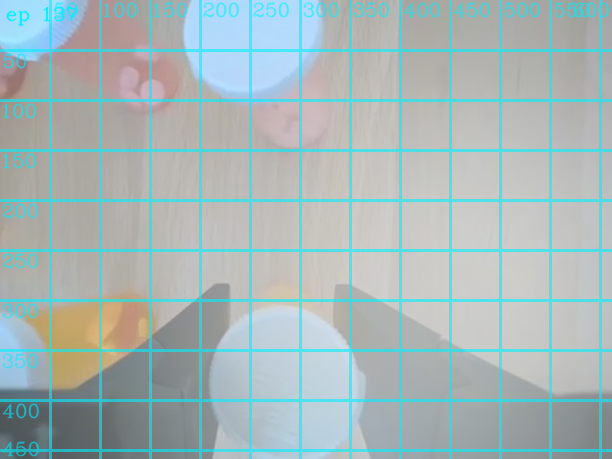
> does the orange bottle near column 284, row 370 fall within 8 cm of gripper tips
Yep.
